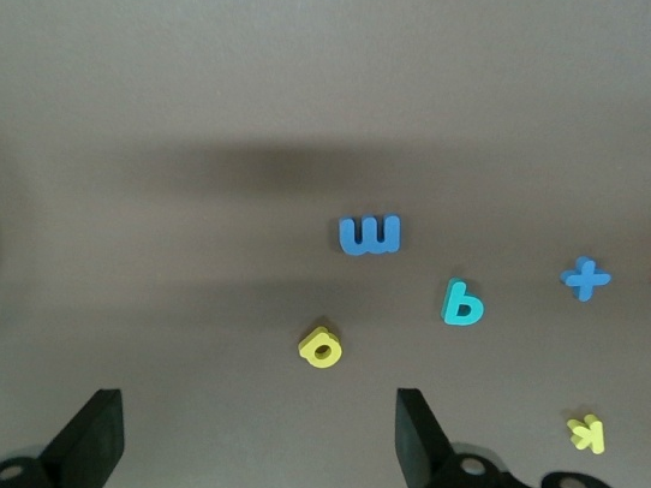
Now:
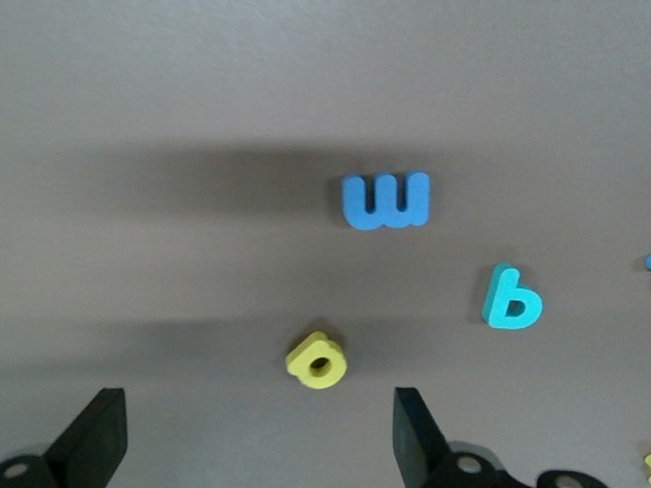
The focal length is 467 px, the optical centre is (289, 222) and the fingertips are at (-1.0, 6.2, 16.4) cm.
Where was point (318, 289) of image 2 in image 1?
[321, 296]
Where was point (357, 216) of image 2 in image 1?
[349, 246]
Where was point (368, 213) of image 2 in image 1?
[356, 243]
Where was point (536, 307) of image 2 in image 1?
[479, 309]
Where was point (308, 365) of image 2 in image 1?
[314, 350]
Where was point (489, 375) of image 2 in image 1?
[446, 359]
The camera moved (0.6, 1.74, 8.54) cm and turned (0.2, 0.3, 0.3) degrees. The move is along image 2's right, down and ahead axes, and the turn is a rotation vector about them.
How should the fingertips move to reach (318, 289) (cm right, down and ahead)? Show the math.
Same point in image 1: (321, 296)
Lens distortion: small
Corrected for the turn = (321, 296) rotated by (-0.2, -0.3, -0.3) degrees = (319, 297)
Parallax in y = 297 - 289 = 8 px, too small to triangulate
Depth ≈ 21.7 cm
Right of the camera = (x - centre x) * depth / focal length = (318 - 289) * 21.7 / 467 = 1.3 cm
Down from the camera = (y - centre y) * depth / focal length = (289 - 222) * 21.7 / 467 = 3.1 cm
From the fingertips = (right, down, depth) - fingertips = (1.3, 3.1, 21.7) - (-1.0, 6.2, 16.4) = (2.3, -3.1, 5.3) cm
Between the fingers? no
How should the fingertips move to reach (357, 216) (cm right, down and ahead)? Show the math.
Same point in image 1: (349, 246)
Lens distortion: small
Corrected for the turn = (349, 246) rotated by (-0.2, -0.3, -0.3) degrees = (347, 247)
Parallax in y = 247 - 216 = 31 px
Pixels from centre = 247 - 222 = 25 px
Depth = (focal length * move down - pixels from centre * move ahead) / parallax = (467 * 1.74 - 25 * 8.54) / 31 = (812.58 - 213.5) / 31 = 599.08 / 31 = 19.3 cm
Right of the camera = (x - centre x) * depth / focal length = (357 - 289) * 19.3 / 467 = 2.8 cm
Down from the camera = (y - centre y) * depth / focal length = (216 - 222) * 19.3 / 467 = -0.2 cm
From the fingertips = (right, down, depth) - fingertips = (2.8, -0.2, 19.3) - (-1.0, 6.2, 16.4) = (3.8, -6.4, 2.9) cm
Between the fingers? no
